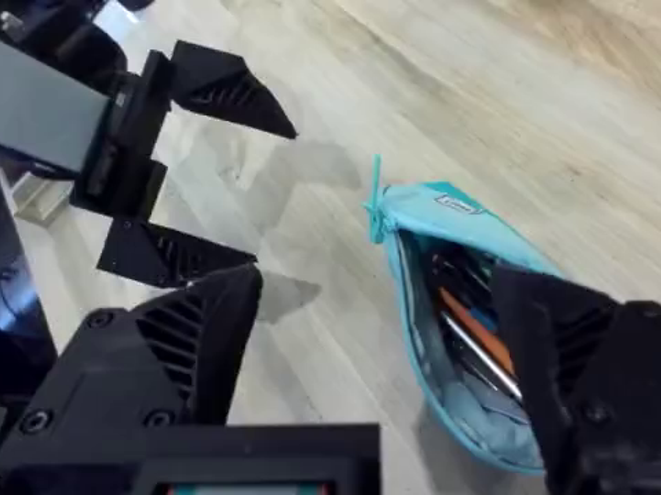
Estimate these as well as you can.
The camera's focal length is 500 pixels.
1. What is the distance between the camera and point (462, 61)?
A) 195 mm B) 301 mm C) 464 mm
C
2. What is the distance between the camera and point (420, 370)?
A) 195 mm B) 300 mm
B
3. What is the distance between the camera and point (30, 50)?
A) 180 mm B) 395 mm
B
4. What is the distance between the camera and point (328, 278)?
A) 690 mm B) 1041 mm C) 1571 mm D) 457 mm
D
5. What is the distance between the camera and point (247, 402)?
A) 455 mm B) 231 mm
A
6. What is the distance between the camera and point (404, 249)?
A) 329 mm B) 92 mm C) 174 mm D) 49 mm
A
